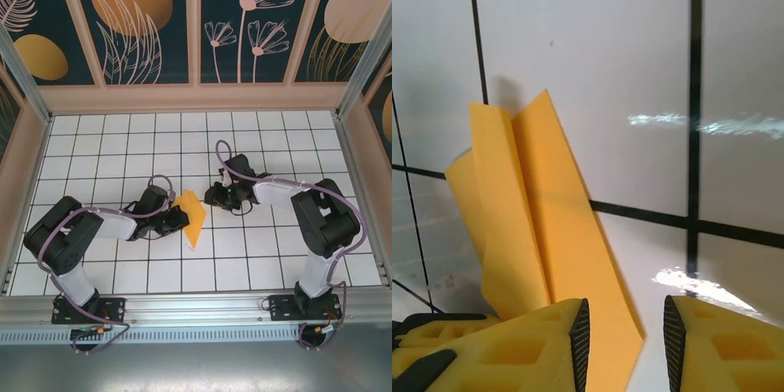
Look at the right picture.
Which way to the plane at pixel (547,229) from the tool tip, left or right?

left

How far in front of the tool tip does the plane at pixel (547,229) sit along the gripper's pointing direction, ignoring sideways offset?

5 centimeters

